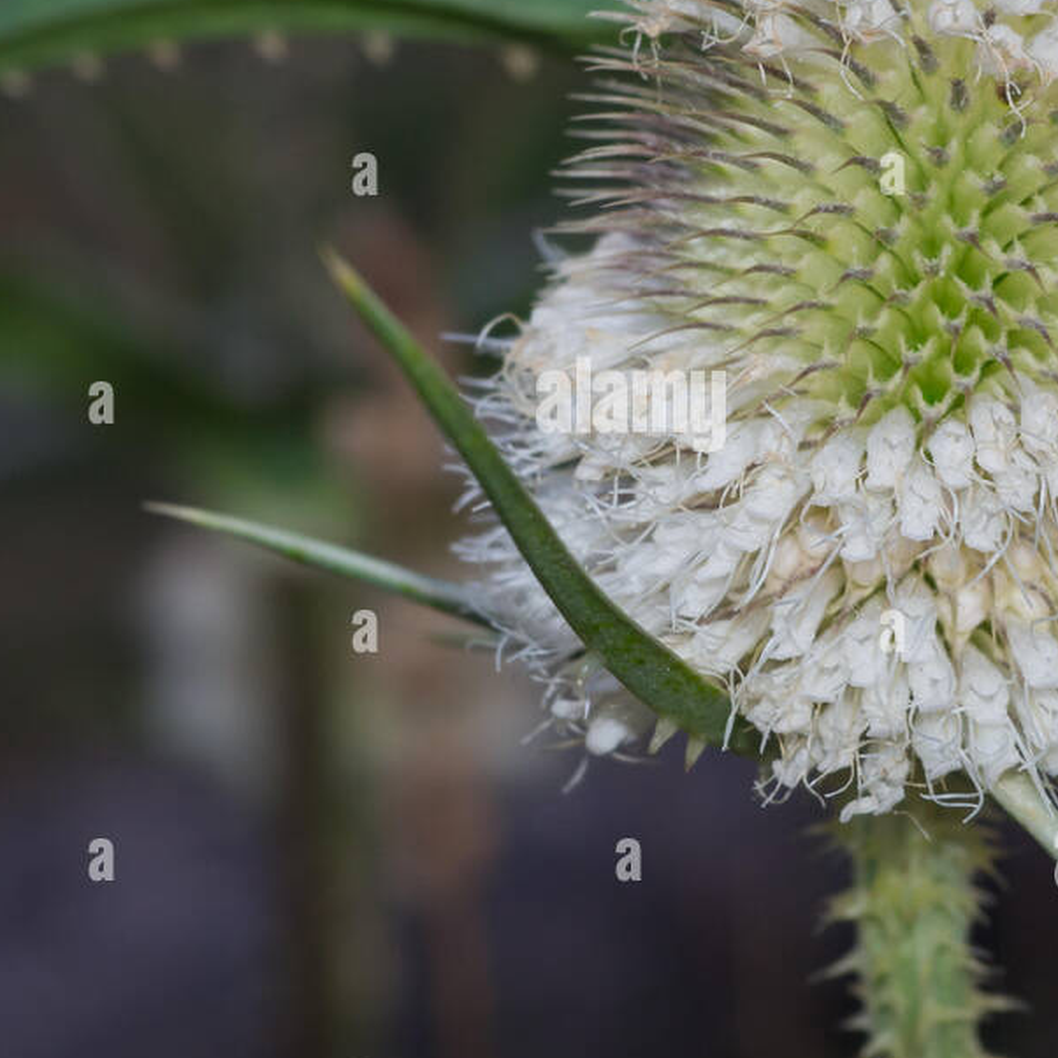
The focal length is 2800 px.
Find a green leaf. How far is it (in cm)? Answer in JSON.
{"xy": [552, 550], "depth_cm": 13.9}
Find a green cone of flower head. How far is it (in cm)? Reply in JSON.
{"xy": [944, 292], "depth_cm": 15.9}
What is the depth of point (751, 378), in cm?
15.8
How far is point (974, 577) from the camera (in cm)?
16.0
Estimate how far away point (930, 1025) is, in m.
0.160
